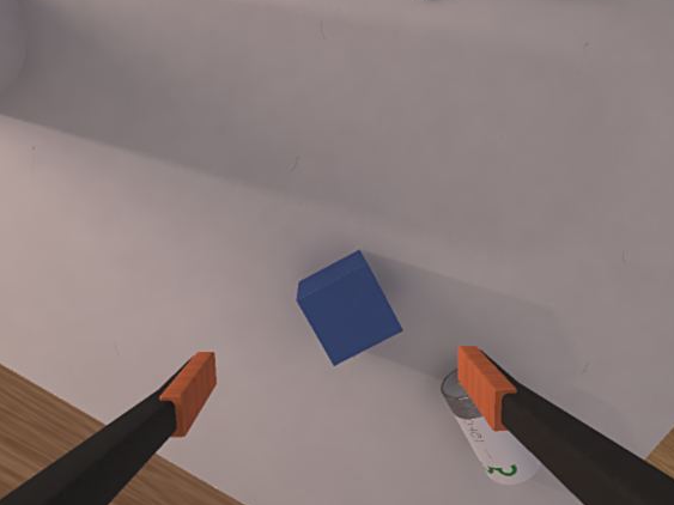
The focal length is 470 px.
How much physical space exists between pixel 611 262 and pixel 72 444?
528mm

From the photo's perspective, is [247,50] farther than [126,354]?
No

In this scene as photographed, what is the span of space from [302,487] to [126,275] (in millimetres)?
169

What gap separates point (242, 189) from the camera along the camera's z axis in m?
0.26

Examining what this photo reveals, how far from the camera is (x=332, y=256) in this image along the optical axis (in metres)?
0.26

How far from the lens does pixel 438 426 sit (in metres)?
0.29

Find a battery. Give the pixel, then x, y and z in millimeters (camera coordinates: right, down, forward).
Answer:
(486, 442), at (82, 104, 255)

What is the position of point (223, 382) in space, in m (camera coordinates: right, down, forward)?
(-0.068, 0.077, 0.274)

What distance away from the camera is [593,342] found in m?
0.28

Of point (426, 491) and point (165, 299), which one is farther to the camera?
point (426, 491)

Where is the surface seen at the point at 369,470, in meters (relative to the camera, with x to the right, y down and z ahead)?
(0.020, 0.137, 0.289)

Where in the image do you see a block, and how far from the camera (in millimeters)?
(346,308), 229 millimeters

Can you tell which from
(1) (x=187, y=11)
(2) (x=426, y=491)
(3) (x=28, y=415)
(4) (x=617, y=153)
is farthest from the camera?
(3) (x=28, y=415)

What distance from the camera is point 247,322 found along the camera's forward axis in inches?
10.56

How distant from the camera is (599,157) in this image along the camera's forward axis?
262mm

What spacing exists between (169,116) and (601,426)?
0.31m

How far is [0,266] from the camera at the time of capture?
25.5cm

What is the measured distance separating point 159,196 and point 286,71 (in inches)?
3.79

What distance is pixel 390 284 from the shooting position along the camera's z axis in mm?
269
